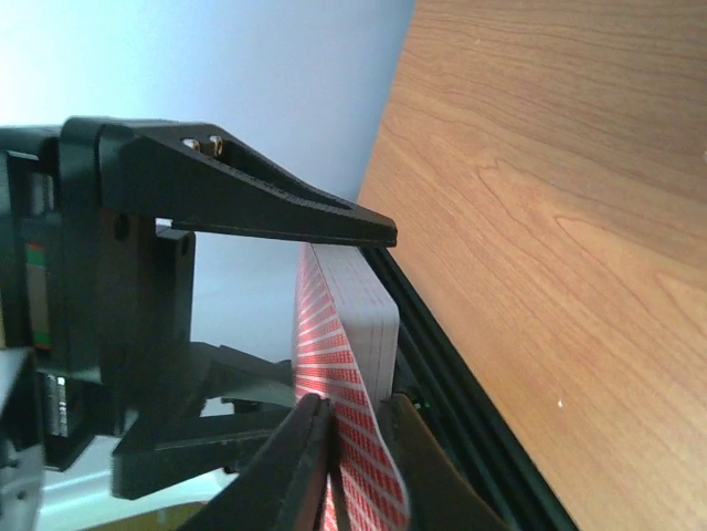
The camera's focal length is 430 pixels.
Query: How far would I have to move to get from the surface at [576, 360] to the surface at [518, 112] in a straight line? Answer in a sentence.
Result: The vector from the surface at [576, 360] to the surface at [518, 112] has a length of 15.6 cm.
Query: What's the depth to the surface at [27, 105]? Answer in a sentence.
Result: From the viewpoint of this photo, the surface at [27, 105] is 42.6 cm away.
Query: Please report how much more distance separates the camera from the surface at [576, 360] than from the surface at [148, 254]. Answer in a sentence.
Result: The surface at [576, 360] sits deeper in the scene than the surface at [148, 254], by 9.1 cm.
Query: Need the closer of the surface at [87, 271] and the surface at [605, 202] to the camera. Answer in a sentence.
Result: Between the surface at [87, 271] and the surface at [605, 202], the one closer to the camera is the surface at [87, 271].
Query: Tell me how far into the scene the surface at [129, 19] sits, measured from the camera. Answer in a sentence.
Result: Measured from the camera, the surface at [129, 19] is 41.0 cm away.
